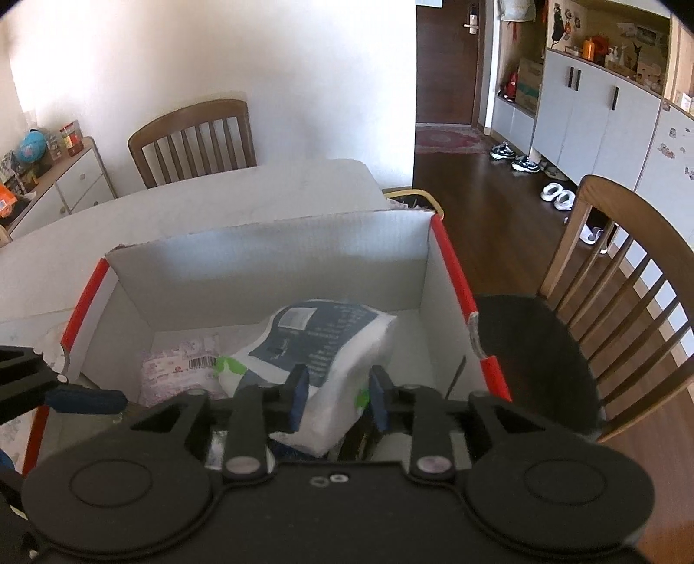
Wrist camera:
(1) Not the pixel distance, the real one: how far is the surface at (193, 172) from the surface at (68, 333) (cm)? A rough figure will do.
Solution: ~108 cm
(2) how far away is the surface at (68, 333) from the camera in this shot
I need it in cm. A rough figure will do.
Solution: ~17 cm
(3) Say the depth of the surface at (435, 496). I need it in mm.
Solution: ~45 mm
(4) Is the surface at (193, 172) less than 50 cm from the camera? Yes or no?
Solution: no
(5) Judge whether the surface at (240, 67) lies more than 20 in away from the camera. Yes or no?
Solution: yes
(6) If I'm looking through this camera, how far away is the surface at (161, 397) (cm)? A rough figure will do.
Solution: ~21 cm
